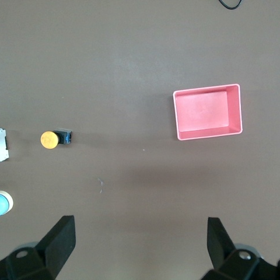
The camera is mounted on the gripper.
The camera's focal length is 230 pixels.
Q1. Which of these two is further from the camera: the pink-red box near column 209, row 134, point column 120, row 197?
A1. Point column 120, row 197

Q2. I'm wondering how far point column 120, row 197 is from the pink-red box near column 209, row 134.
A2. Approx. 286 millimeters

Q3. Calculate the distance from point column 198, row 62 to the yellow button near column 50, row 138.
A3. Approx. 385 millimeters

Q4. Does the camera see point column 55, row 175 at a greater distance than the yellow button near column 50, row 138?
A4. Yes

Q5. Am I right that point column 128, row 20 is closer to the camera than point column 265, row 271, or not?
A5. No

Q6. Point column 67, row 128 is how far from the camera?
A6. Approx. 585 millimeters

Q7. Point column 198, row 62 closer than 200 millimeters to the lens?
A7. No

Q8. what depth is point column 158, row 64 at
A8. Approx. 541 millimeters

